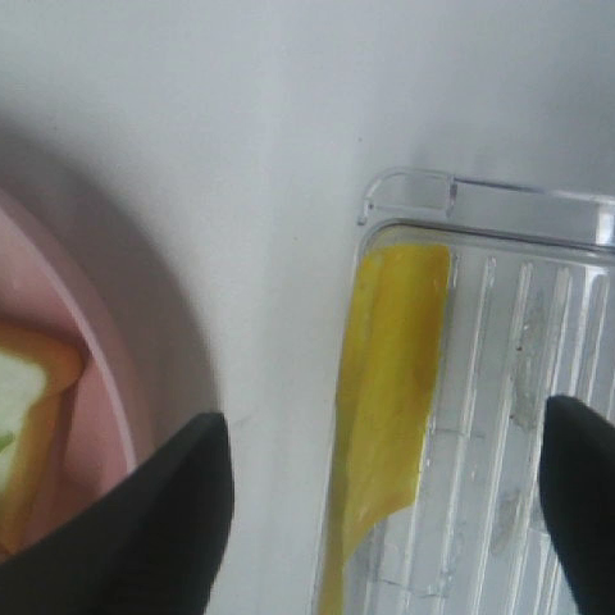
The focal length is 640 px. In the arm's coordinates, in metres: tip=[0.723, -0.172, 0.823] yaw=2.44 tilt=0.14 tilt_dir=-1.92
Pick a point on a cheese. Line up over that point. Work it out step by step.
Cheese: at (387, 372)
Going straight down, the gripper lands at: (380, 338)
Error right in the image ≈ 0.002 m
Error up in the image ≈ -0.009 m
Image right, in the arm's axes = (cos(yaw), sin(yaw)) = (cos(2.44), sin(2.44)) = (-0.764, 0.645)
Image up, in the arm's axes = (-sin(yaw), cos(yaw)) = (-0.645, -0.764)
Move = error right * image right + error up * image up = 0.002 * (-0.764, 0.645) + (-0.009) * (-0.645, -0.764) = (0.004, 0.008) m
New position = tip + move = (0.723, -0.172) + (0.004, 0.008) = (0.727, -0.164) m
Distance to move = sqrt(0.004^2 + 0.008^2) = 0.009 m
Lined up to begin with (within 0.02 m)? 0.009 < 0.02, so yes
